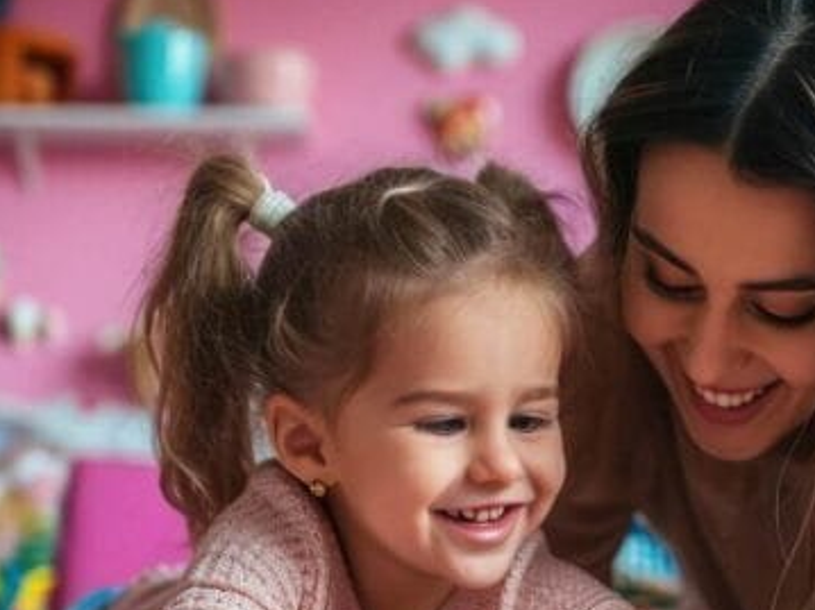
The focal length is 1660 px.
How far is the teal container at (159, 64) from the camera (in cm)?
327.7
